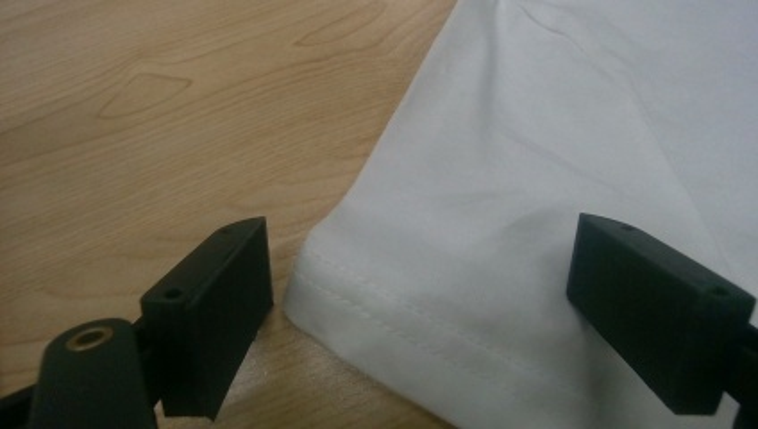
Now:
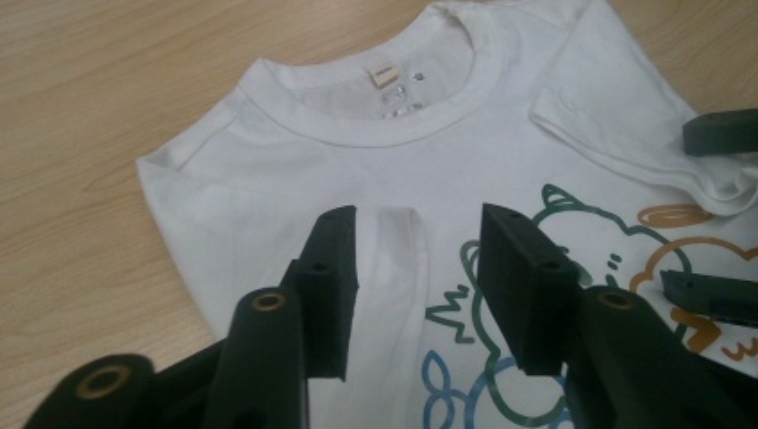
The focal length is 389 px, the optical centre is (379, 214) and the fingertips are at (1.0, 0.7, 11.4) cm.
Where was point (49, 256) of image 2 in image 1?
[261, 117]
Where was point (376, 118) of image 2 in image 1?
out of view
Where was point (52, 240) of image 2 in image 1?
[264, 99]
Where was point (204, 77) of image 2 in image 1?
out of view
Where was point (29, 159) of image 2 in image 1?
[231, 9]
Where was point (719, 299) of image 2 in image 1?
out of view
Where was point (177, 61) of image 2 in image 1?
out of view
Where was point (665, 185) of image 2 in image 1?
out of view
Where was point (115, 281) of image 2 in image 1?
[346, 152]
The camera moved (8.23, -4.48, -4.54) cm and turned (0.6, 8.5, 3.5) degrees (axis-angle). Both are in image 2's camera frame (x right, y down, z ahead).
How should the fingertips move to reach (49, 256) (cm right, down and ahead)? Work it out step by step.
Same point in image 1: (261, 117)
Lens distortion: small
With the camera's turn undone = (261, 117) rotated by (-0.6, -8.5, -3.5) degrees = (189, 125)
Disparity in x = 189 - 49 = 140 px
Pixels from centre = 189 - 379 = -190 px
Depth = (focal length * move right - pixels from centre * move ahead) / disparity = (389 * 8.23 - (-190) * (-4.54)) / 140 = (3201.47 - 862.6) / 140 = 2338.87 / 140 = 16.7 cm
Right of the camera ≈ -14.4 cm
Down from the camera ≈ 1.8 cm
From the fingertips = (right, down, depth) - fingertips = (-14.4, 1.8, 16.7) - (1.0, 0.7, 11.4) = (-15.4, 1.1, 5.3) cm
Is that point where the fingertips would close? no
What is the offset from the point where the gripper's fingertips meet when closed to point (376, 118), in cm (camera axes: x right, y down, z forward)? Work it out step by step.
Same point in image 1: out of view, so can't triangulate
Depth ≈ 20.7 cm
Right of the camera = (x - centre x) * depth / focal length = (376 - 379) * 20.7 / 389 = -0.2 cm
Down from the camera = (y - centre y) * depth / focal length = (118 - 214) * 20.7 / 389 = -5.1 cm
From the fingertips = (right, down, depth) - fingertips = (-0.2, -5.1, 20.7) - (1.0, 0.7, 11.4) = (-1.2, -5.8, 9.3) cm
Is that point where the fingertips would close? no
